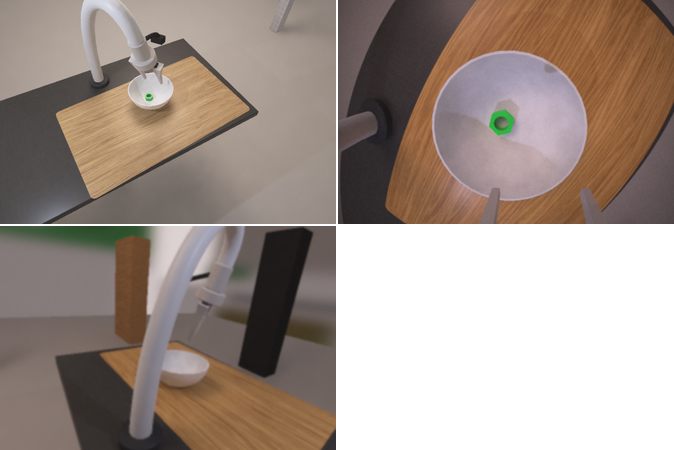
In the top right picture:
**Looking at the image, does the nut at pixel x=497, y=128 sit to the right of the end effector? Reply YES or NO.**
NO

**The bowl at pixel x=532, y=137: still ahead of the fingertips after they advance 7.2 cm in the direction they face? Reply YES or NO.**
YES

**For this frame, decide whether the end effector is aligned with the bowl at pixel x=532, y=137 to within 3 cm. Reply YES or NO.**
NO

**What's the distance to the nut at pixel x=497, y=128 from the camera position (centimeters)? Reply in plain English.**
Its depth is about 24.7 cm.

